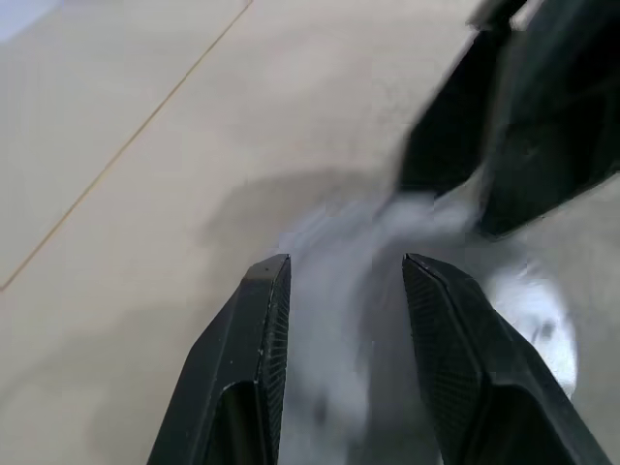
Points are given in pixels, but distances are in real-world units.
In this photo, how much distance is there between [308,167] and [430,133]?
0.092m

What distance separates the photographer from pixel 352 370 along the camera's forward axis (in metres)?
0.089

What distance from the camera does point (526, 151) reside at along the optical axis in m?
0.077

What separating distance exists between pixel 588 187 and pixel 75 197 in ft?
0.821

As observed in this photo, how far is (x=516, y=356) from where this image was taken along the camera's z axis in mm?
62

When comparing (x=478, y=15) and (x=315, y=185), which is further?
(x=315, y=185)

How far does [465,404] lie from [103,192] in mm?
228

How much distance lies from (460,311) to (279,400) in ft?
0.130

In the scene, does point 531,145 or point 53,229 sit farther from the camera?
point 53,229

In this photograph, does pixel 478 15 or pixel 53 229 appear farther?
pixel 53 229

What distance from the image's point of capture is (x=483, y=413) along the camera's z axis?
60 millimetres

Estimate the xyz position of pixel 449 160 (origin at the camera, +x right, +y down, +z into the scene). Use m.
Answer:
(0.041, -0.022, 0.113)

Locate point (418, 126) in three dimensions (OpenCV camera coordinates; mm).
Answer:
(34, -34, 119)

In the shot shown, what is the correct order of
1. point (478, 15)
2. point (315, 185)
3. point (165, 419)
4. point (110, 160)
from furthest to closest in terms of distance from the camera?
point (110, 160) → point (315, 185) → point (478, 15) → point (165, 419)

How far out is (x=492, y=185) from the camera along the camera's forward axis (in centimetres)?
8.1

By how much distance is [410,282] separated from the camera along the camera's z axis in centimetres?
10.1

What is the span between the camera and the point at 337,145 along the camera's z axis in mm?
206

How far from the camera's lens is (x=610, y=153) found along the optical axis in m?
0.067

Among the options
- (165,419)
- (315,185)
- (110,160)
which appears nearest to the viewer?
(165,419)

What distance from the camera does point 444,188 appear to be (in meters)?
0.117

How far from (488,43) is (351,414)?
109 millimetres

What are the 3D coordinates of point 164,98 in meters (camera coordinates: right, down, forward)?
(-0.109, -0.102, 0.281)
